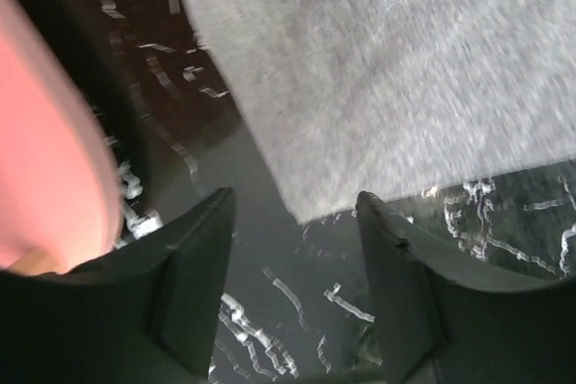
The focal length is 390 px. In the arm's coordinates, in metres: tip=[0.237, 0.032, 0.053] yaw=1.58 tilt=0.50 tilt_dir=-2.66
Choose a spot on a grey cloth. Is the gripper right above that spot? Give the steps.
Grey cloth: pixel (402, 51)
Going straight down, the gripper lands at: (319, 151)
Gap right in the image: about 0.033 m
Gap up in the image: about 0.051 m
Image right, in the arm's axes = (cos(yaw), sin(yaw)) = (cos(1.58), sin(1.58)) = (-0.009, 1.000)
Image up, in the arm's axes = (-sin(yaw), cos(yaw)) = (-1.000, -0.009)
Move = gap right * image right + gap up * image up = 0.033 * (-0.009, 1.000) + 0.051 * (-1.000, -0.009) = (-0.051, 0.033) m
New position = tip + move = (0.237, 0.032) + (-0.051, 0.033) = (0.186, 0.065) m
Distance to move = sqrt((-0.051)^2 + 0.033^2) = 0.061 m
Lined up (within 0.02 m)? 0.061 >= 0.02, so no
